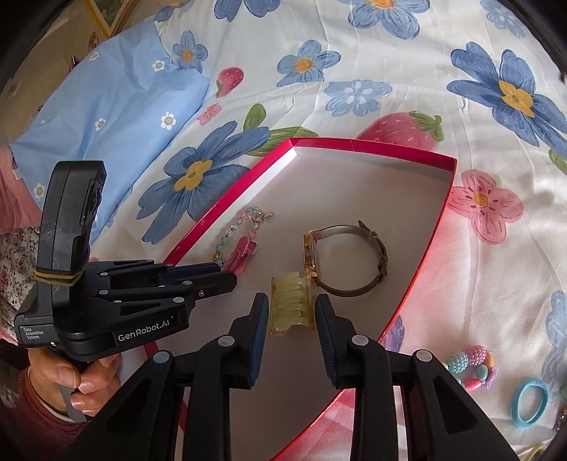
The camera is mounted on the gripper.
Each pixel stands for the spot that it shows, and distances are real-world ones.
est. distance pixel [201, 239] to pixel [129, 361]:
6.2 inches
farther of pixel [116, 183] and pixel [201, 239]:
pixel [116, 183]
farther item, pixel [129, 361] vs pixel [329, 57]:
pixel [329, 57]
